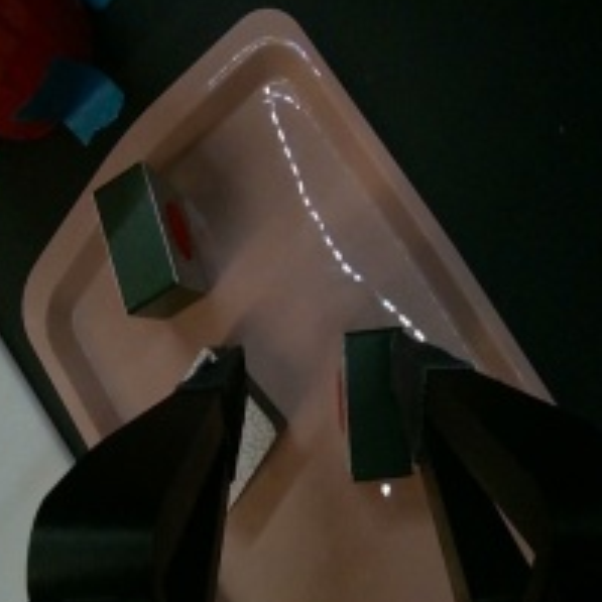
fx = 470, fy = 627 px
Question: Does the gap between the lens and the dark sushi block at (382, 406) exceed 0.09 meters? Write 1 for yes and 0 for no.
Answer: 1

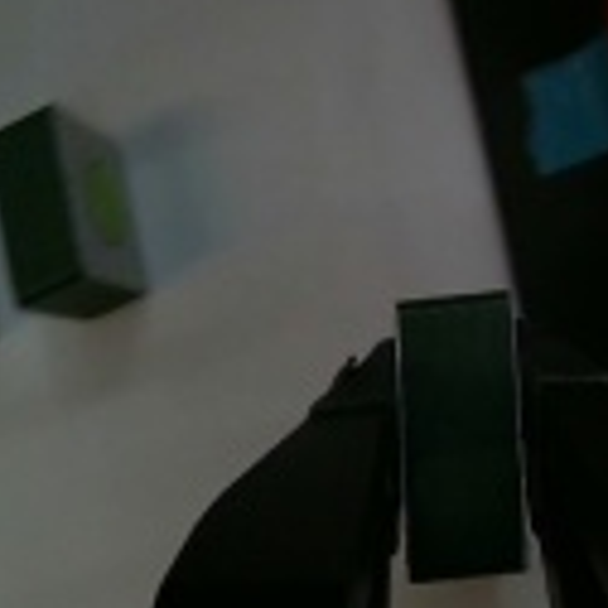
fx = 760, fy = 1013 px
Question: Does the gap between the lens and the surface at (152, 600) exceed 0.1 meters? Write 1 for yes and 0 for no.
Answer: 1

